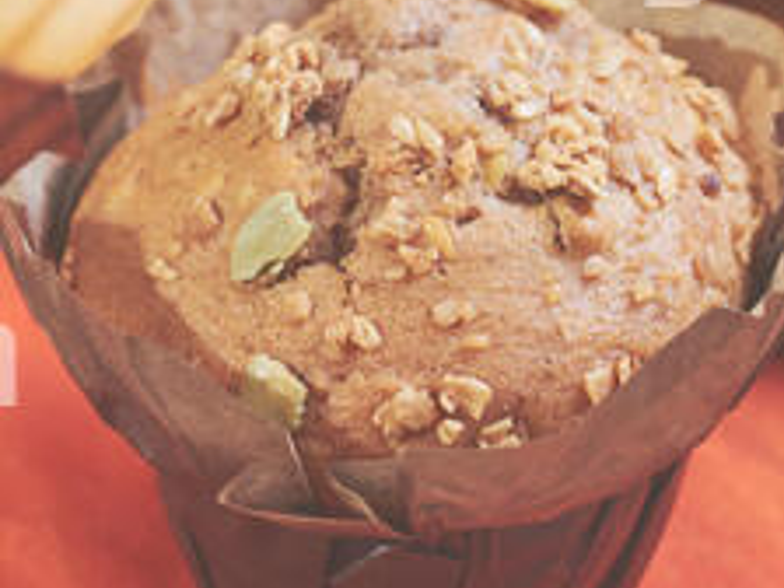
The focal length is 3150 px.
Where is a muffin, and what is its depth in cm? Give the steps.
Location: (421, 215)
Edge pixels: (64, 257), (750, 180)
Size in the image = √((750 - 64)² + (257 - 180)²) = 690 px
Actual size ≈ 7.4 cm
Distance from the camera = focal length · actual size / size in the image = 3150 · 7.4 / 690 = 33.8 cm
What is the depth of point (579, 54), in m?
0.354
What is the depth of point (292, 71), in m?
0.346
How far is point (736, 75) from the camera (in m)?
0.367
